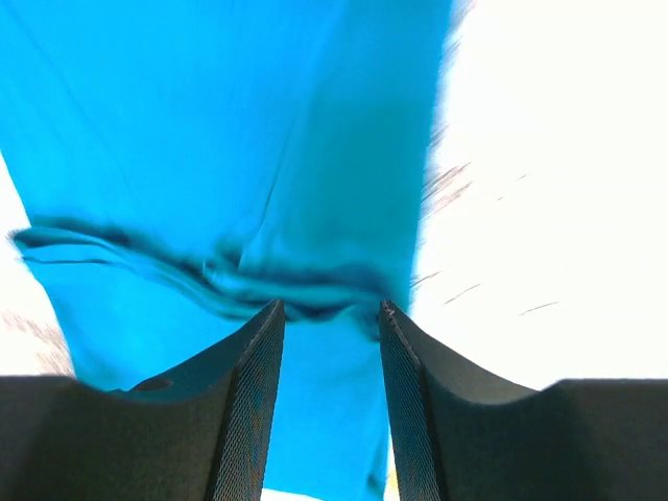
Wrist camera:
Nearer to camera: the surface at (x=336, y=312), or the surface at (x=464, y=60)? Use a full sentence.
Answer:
Depth-wise, of the surface at (x=336, y=312) and the surface at (x=464, y=60), the nearer is the surface at (x=464, y=60).
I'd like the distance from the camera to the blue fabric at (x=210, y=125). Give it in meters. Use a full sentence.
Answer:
The range from the camera to the blue fabric at (x=210, y=125) is 0.180 meters.
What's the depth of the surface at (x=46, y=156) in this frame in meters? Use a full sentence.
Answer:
The distance between the lens and the surface at (x=46, y=156) is 0.210 meters.
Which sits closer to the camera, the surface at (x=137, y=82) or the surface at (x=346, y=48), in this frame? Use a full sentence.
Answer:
Weighing the surface at (x=137, y=82) against the surface at (x=346, y=48) for camera distance, the nearer is the surface at (x=346, y=48).
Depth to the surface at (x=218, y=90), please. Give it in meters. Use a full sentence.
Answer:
In camera coordinates, the surface at (x=218, y=90) has a depth of 0.172 meters.
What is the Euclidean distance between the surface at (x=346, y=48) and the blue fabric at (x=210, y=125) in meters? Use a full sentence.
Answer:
The Euclidean distance from the surface at (x=346, y=48) to the blue fabric at (x=210, y=125) measures 0.068 meters.
